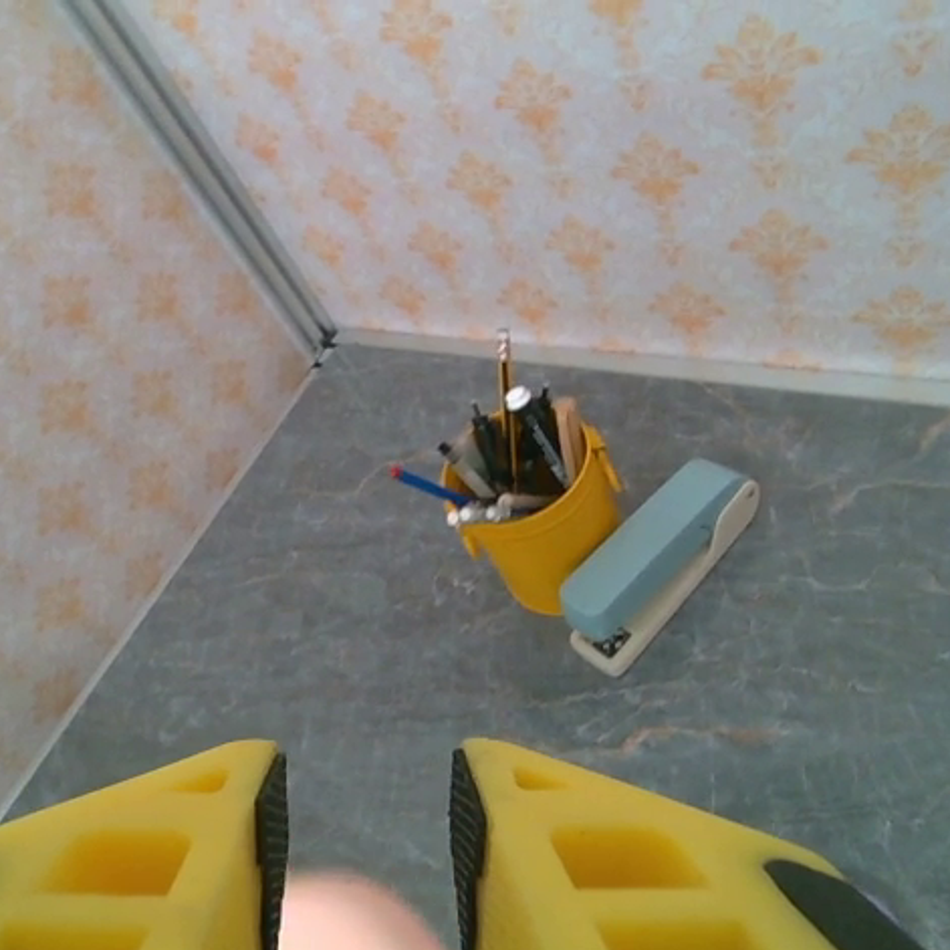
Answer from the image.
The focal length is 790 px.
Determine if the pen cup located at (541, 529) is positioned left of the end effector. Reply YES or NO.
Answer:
NO
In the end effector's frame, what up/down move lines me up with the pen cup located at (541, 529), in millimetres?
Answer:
158 millimetres down
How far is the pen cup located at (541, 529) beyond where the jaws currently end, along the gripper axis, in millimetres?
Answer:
335 millimetres
